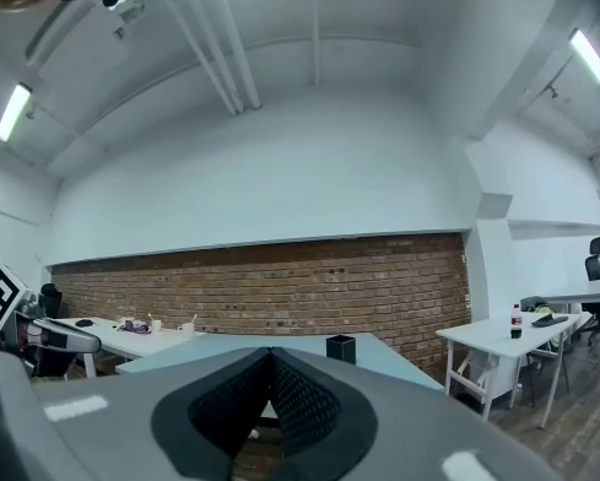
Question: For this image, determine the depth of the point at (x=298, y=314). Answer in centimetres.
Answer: It's about 117.4 centimetres away.

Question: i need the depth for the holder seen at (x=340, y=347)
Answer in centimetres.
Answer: Roughly 61.7 centimetres.

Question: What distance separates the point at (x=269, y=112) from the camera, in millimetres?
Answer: I'd estimate 1470 millimetres.

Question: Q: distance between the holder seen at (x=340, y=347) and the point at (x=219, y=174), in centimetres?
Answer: My estimate is 139.6 centimetres.

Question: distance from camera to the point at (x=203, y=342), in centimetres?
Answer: Roughly 90.3 centimetres from the viewpoint.

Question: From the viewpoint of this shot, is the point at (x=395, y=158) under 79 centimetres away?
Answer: No

